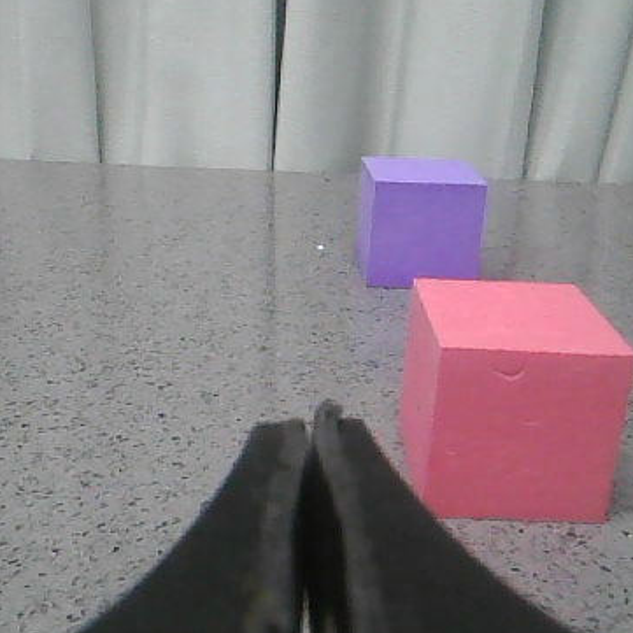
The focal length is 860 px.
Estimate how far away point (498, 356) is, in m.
0.26
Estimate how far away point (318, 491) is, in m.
0.10
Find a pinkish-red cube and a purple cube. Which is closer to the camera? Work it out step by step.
Pinkish-red cube: at (518, 379), depth ≈ 25.9 cm
Purple cube: at (419, 204), depth ≈ 45.5 cm
Compare the depths: 25.9 < 45.5
Closer: pinkish-red cube
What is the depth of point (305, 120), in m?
0.70
